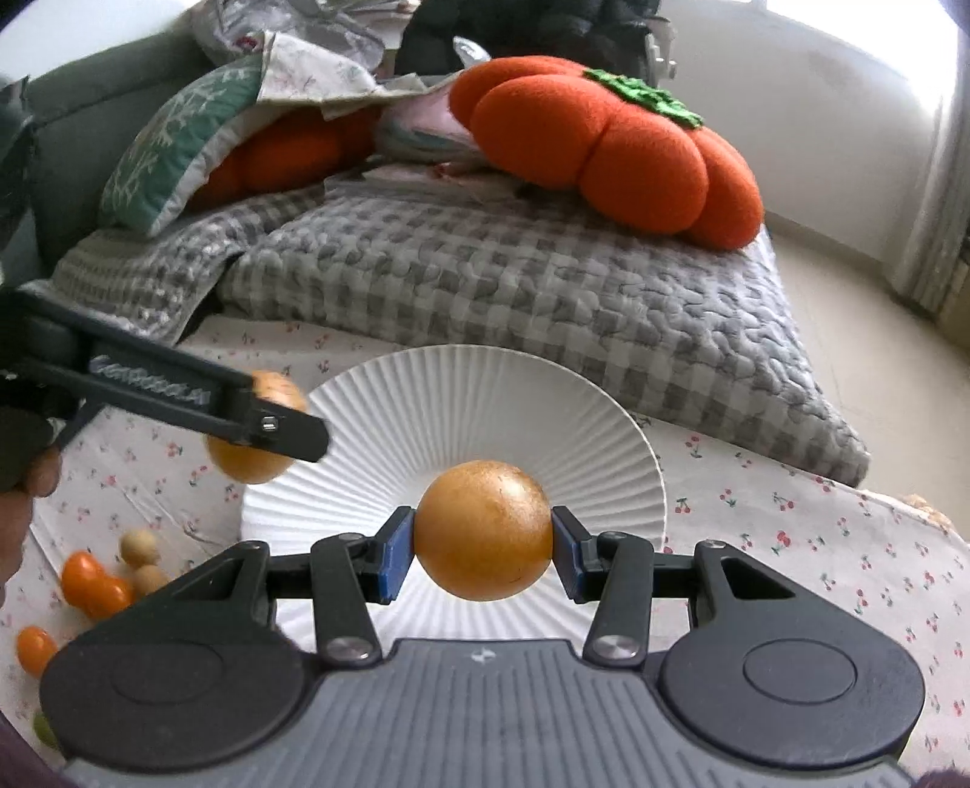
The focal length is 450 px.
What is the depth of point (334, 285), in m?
0.36
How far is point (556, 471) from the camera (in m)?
0.25
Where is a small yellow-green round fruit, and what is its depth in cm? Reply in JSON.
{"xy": [483, 526], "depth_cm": 12.4}
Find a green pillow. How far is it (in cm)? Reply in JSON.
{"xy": [213, 113], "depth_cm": 38.7}
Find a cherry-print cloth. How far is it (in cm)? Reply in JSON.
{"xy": [836, 520], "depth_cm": 23.5}
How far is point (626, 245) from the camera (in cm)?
36.2
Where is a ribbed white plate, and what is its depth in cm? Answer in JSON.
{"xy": [409, 414], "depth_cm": 27.6}
